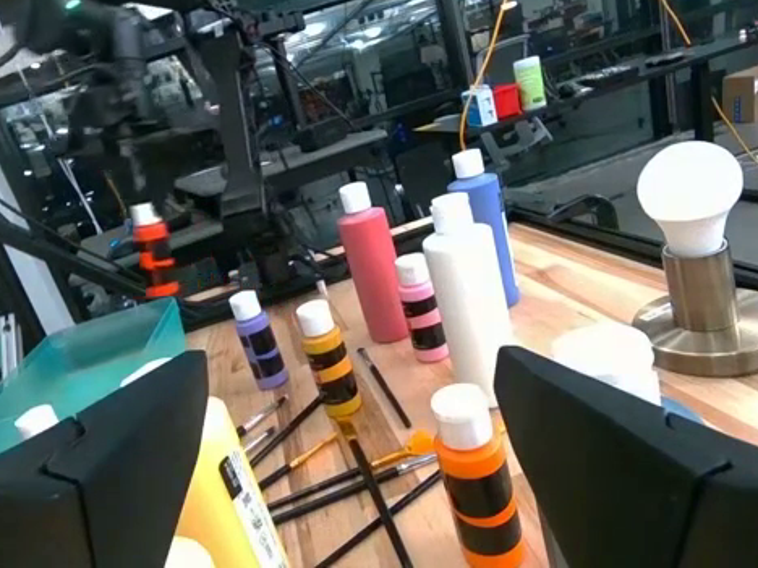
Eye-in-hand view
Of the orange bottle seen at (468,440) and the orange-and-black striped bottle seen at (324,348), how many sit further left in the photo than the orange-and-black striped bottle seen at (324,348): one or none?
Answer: none
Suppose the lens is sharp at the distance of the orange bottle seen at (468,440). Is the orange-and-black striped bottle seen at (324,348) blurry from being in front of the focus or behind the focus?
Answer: behind the focus
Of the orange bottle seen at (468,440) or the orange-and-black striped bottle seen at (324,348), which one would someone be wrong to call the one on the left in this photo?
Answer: the orange bottle
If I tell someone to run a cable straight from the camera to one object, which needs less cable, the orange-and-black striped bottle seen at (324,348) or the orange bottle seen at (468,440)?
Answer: the orange bottle
